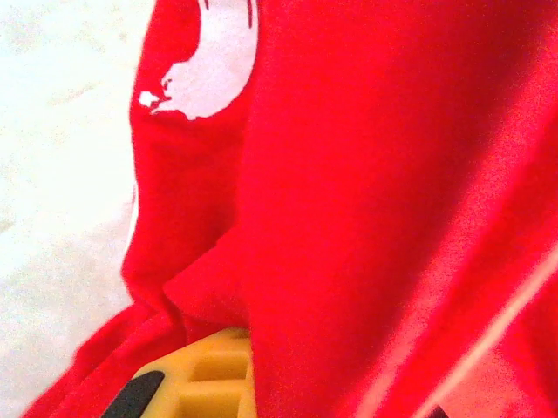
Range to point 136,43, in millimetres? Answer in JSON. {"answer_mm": 143}
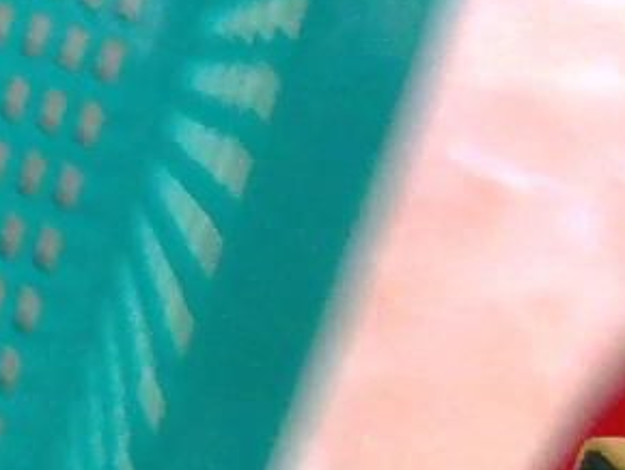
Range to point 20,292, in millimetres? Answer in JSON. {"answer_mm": 190}
